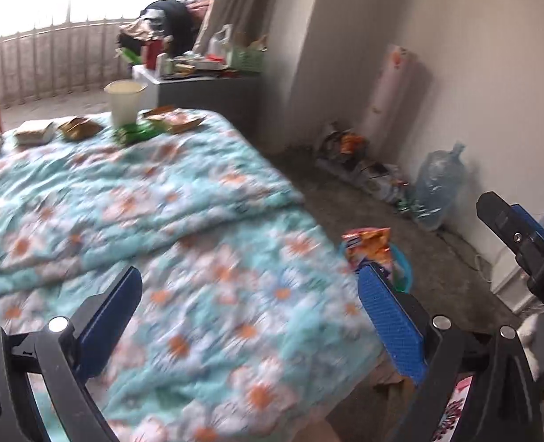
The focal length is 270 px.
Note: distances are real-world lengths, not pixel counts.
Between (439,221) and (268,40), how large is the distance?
4.506 ft

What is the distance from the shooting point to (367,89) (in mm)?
1519

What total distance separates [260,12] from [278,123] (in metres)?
0.659

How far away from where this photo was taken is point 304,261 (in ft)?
1.055

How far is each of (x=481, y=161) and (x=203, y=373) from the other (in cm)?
161.3

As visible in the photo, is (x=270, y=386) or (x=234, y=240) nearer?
(x=270, y=386)

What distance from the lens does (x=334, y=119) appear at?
1673 millimetres

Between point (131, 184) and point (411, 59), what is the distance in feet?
4.714

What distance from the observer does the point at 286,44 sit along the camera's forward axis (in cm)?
116.6

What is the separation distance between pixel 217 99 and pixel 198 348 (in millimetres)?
1148

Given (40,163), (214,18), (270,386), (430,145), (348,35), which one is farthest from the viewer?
(430,145)

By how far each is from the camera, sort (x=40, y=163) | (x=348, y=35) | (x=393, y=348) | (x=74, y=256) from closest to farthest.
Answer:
(x=393, y=348) → (x=74, y=256) → (x=40, y=163) → (x=348, y=35)

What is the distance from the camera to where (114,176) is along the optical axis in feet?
1.096

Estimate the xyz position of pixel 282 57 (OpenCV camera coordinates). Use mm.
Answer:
(66, -839, 1219)

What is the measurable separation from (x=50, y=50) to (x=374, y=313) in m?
2.412

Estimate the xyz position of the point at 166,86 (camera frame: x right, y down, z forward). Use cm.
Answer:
(-41.4, -52.5, 91.9)

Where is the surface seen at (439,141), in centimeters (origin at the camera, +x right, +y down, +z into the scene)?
(97.8, -42.9, 130.7)

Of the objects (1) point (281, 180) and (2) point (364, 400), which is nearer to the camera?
(1) point (281, 180)

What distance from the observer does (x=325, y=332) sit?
9.88 inches

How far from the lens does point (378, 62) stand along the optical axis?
1.390 m

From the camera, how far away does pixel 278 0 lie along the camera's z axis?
107.7cm

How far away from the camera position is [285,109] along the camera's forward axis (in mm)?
1339
